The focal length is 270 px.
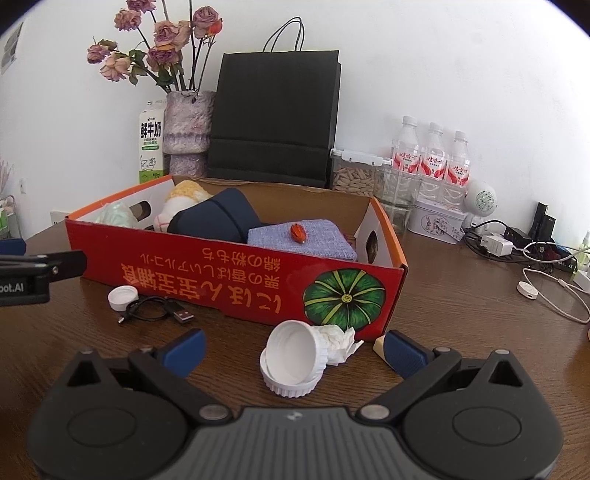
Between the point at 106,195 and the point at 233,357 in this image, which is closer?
the point at 233,357

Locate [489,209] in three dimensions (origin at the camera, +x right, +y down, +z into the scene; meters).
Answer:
(0.430, -0.128, 0.488)

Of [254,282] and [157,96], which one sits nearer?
[254,282]

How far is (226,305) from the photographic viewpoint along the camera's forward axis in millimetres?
217

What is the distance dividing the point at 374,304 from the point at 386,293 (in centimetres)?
1.2

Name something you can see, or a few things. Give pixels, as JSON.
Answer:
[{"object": "black cable", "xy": [155, 312]}]

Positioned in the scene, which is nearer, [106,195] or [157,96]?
[157,96]

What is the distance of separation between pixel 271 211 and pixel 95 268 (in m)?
0.263

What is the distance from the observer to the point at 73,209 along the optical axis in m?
0.841

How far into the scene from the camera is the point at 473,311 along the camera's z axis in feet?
0.878

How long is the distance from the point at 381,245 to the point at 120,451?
0.849 ft

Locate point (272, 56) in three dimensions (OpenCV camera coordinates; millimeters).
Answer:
(-47, -418, 428)

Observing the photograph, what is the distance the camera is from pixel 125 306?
0.681 feet

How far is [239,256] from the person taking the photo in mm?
191

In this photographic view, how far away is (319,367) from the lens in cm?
15.1

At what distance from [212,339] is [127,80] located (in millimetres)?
866

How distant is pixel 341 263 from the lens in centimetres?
18.2

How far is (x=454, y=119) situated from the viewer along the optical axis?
47.9 centimetres
